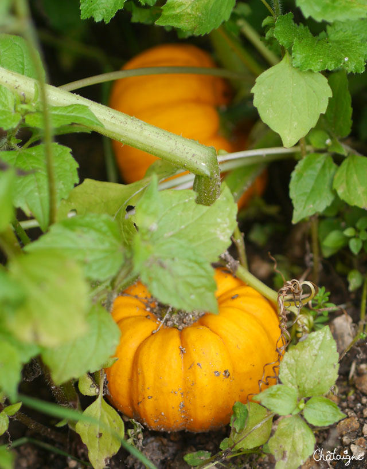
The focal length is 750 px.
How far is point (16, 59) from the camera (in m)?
0.441
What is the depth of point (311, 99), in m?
0.445
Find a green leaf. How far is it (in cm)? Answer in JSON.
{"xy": [188, 220], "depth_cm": 38.3}
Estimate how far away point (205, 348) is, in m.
0.450
